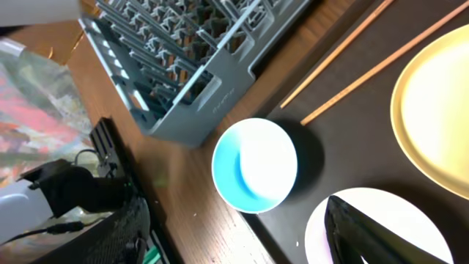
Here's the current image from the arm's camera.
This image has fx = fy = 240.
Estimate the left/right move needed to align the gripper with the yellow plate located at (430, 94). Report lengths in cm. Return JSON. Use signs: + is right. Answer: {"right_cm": 21.6}
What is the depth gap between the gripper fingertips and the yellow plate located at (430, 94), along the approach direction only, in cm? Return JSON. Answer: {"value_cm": 18.0}
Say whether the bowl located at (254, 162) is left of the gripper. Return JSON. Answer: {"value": false}
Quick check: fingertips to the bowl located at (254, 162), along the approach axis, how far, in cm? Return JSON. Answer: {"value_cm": 22.5}
